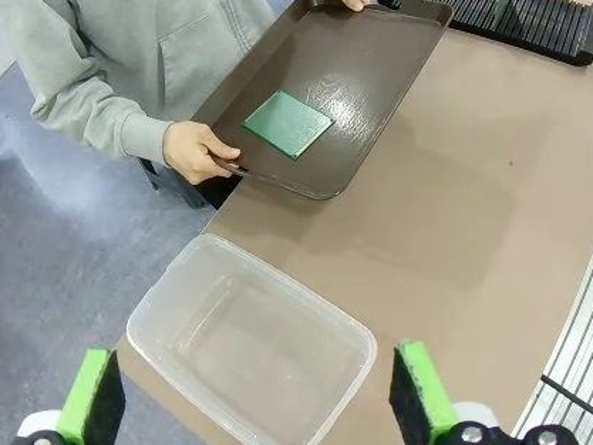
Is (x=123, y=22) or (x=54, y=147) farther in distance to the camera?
(x=54, y=147)

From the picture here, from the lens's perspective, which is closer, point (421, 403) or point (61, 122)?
point (421, 403)

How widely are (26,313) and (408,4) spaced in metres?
1.95

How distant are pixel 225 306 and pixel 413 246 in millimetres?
311

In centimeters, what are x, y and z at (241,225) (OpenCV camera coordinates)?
(-9.5, 0.5, 87.9)

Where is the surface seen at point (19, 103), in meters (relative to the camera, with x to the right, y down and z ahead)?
(-1.665, -0.713, 2.716)

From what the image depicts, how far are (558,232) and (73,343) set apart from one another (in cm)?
175.4

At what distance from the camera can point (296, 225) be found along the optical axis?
853 millimetres

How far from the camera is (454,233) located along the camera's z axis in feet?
2.55

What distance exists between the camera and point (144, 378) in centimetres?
78.2

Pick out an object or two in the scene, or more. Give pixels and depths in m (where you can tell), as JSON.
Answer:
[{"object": "long black slotted rack", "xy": [548, 23], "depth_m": 0.913}, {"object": "clear tub", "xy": [253, 343]}, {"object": "dark brown tray", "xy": [356, 80], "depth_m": 0.732}]

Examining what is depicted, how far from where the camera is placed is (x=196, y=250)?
0.76 metres

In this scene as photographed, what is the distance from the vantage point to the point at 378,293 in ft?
2.50

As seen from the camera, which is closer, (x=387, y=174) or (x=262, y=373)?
(x=262, y=373)

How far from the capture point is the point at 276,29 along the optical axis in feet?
2.68

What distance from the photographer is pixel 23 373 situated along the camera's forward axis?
1818mm

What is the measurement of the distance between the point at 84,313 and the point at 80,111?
1396 millimetres

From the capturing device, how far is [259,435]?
65.0 cm
